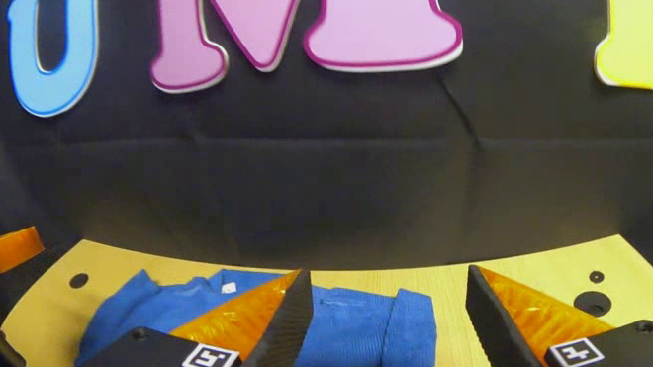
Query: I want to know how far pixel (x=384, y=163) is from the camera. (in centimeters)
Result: 34.4 cm.
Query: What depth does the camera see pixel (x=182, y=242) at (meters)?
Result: 0.489 m.
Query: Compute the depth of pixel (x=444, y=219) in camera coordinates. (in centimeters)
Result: 38.0 cm.
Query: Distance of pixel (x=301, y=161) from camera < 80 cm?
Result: Yes.
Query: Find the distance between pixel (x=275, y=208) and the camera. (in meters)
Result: 0.407 m.
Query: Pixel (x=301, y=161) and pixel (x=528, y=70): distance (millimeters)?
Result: 274 mm.
